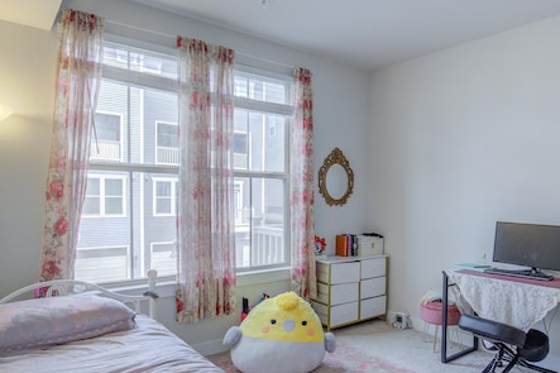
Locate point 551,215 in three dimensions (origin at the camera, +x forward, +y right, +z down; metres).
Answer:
(3.14, 2.21, 0.24)

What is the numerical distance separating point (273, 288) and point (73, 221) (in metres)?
1.85

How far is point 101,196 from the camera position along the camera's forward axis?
10.5 ft

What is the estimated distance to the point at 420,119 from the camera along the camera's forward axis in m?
4.18

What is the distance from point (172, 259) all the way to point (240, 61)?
1844 mm

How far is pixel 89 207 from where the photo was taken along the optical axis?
3160 millimetres

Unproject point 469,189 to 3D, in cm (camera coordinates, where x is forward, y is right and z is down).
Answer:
(372, 180, 3)

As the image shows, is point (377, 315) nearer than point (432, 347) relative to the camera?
No

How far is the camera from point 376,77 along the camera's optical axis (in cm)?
469

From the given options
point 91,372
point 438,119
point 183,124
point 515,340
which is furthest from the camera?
point 438,119

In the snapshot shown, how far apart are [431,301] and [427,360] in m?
0.48

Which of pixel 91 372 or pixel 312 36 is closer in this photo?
pixel 91 372

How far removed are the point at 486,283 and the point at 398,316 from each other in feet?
4.83

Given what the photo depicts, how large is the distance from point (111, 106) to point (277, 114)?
1.50 meters

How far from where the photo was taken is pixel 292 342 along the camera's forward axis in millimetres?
3119

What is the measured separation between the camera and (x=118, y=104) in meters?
3.24

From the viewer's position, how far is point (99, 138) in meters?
3.17

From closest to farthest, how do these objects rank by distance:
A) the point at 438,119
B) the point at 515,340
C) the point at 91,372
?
the point at 91,372
the point at 515,340
the point at 438,119

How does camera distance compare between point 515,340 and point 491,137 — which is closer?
point 515,340

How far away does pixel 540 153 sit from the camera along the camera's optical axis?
321 cm

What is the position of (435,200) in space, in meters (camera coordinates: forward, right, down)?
(4.02, 1.58, 0.14)

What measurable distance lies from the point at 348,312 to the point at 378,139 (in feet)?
6.34

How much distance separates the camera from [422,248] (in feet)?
13.6
